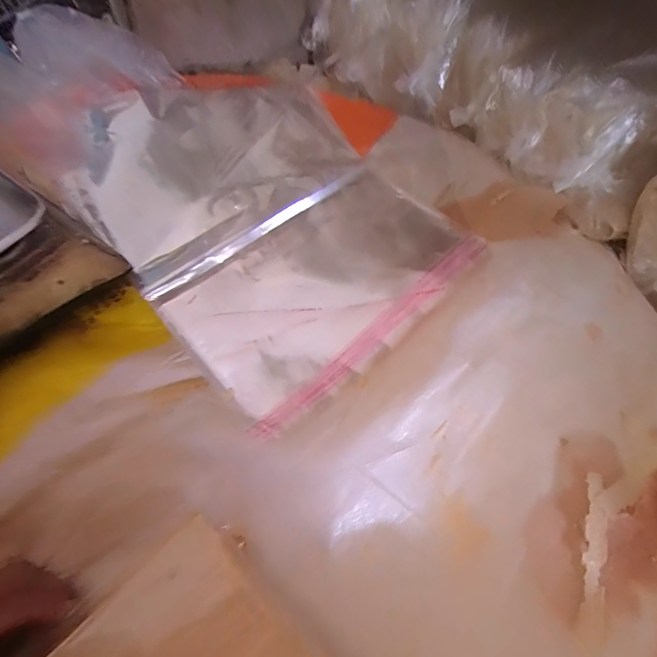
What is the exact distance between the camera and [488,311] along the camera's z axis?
0.335 m

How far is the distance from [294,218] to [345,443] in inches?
9.10

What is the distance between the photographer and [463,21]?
43.2 centimetres

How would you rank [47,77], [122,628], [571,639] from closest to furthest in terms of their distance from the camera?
[122,628], [571,639], [47,77]

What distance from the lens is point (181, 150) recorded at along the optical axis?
440mm

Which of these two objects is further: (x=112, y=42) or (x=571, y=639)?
(x=112, y=42)

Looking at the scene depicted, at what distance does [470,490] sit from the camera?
0.939 feet

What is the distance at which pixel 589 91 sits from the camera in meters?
0.351

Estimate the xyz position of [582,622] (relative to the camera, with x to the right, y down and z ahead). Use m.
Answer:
(0.169, 0.196, 0.246)

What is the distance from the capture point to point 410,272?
354 millimetres

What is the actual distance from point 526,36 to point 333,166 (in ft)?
0.795

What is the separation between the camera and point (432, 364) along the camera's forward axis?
314mm

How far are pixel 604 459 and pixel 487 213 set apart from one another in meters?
0.248

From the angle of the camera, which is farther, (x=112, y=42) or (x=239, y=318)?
(x=112, y=42)

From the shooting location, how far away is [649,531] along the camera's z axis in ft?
0.880

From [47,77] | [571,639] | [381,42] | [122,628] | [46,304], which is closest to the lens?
[122,628]

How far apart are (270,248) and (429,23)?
33.5cm

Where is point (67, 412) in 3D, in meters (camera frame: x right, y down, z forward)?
(-0.213, 0.069, 0.302)

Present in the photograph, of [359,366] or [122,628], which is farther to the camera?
[359,366]

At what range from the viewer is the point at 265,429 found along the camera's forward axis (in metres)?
0.293

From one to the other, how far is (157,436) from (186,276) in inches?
5.85

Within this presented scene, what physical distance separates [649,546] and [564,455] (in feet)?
0.250

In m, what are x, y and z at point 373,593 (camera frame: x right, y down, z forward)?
(0.031, 0.182, 0.254)
